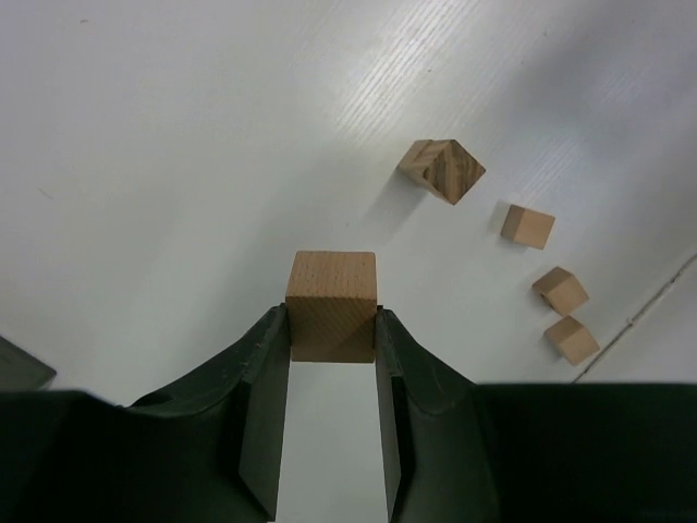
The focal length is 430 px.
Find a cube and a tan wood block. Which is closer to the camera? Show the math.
Cube: at (332, 286), depth ≈ 14.1 cm
Tan wood block: at (560, 288), depth ≈ 37.9 cm
Depths: 14.1 < 37.9
Closer to the camera: cube
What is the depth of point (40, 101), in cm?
35.5
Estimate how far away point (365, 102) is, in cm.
36.3
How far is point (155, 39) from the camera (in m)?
0.35
